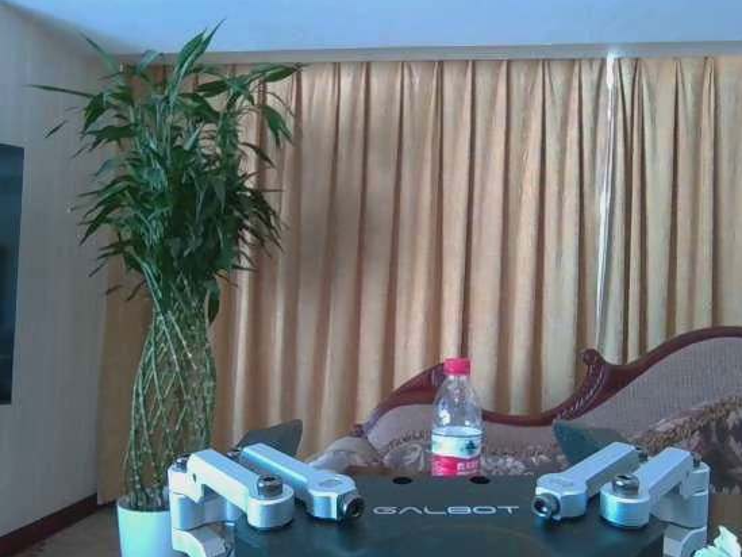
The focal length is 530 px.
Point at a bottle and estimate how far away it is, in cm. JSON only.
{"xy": [454, 419], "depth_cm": 64.3}
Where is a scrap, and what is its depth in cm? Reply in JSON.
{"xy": [721, 556], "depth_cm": 54.6}
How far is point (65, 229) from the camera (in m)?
2.509
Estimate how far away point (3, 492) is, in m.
2.227
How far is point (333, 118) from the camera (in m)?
2.713
